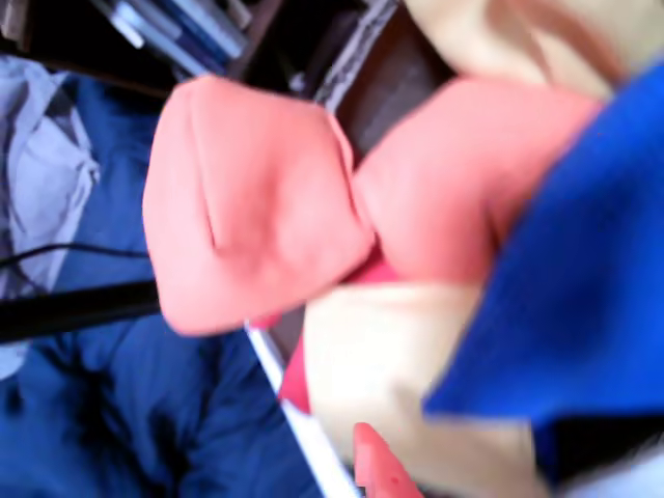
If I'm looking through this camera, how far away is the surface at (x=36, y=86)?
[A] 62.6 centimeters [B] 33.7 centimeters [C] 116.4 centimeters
A
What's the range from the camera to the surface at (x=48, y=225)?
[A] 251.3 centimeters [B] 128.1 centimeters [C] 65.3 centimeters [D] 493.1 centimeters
C
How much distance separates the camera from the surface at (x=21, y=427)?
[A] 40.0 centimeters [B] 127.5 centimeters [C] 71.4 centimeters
A
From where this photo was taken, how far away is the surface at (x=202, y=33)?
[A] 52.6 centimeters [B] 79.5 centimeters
A
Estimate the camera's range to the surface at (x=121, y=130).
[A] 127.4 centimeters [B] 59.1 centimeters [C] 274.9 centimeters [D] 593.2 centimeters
B
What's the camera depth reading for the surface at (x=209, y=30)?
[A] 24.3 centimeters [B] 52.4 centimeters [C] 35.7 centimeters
B
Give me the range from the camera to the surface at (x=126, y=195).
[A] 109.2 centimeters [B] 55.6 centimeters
B
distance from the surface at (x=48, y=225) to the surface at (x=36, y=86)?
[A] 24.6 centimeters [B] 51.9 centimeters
A
